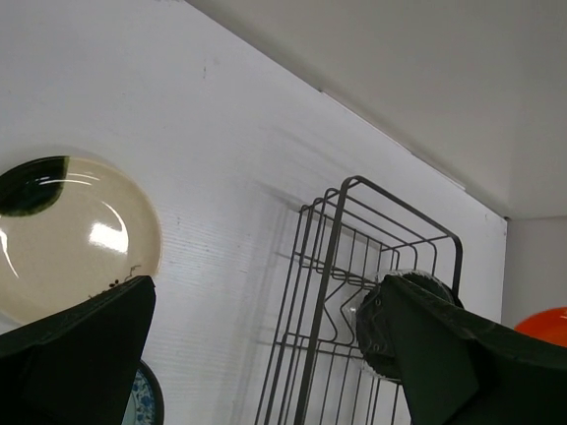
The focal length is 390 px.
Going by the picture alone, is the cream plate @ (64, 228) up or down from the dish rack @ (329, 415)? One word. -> Up
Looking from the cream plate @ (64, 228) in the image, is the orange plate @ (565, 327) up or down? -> Down
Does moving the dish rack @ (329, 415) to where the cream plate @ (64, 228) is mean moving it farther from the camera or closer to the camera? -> Closer
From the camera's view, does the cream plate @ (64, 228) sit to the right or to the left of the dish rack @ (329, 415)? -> Left
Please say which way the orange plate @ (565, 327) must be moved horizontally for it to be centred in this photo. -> Left
